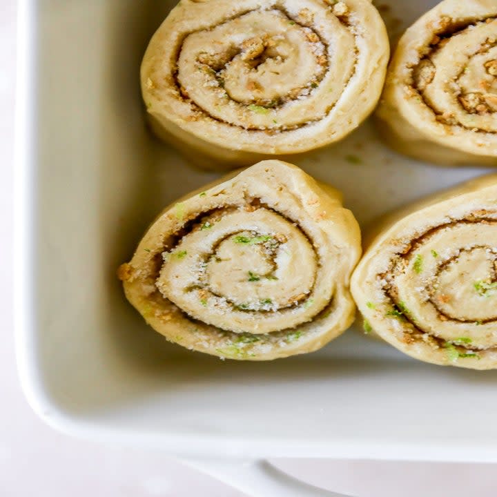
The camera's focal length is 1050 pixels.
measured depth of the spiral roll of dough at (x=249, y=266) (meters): 0.31
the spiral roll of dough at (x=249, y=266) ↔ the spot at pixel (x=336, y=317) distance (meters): 0.03
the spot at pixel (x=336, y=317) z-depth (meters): 0.31
